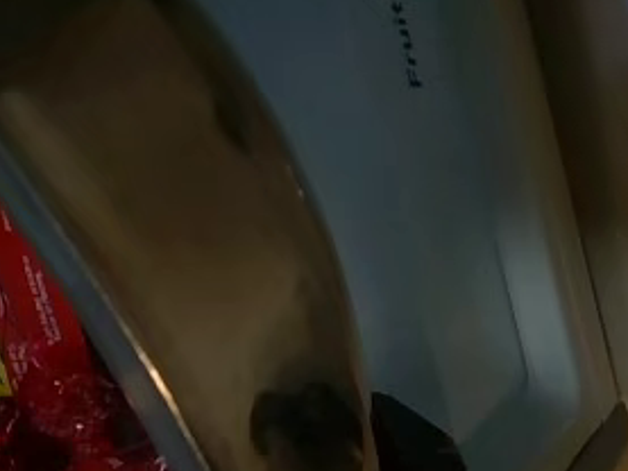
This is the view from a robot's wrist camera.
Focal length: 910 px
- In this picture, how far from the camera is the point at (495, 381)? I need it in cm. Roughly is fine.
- 38 centimetres
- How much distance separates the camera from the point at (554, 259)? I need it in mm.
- 413 millimetres
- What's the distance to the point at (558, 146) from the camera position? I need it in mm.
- 468 millimetres
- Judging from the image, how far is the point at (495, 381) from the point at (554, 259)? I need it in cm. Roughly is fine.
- 7 centimetres
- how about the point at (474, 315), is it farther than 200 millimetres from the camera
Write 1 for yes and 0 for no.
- 1
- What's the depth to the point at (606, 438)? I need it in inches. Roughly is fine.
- 17 inches
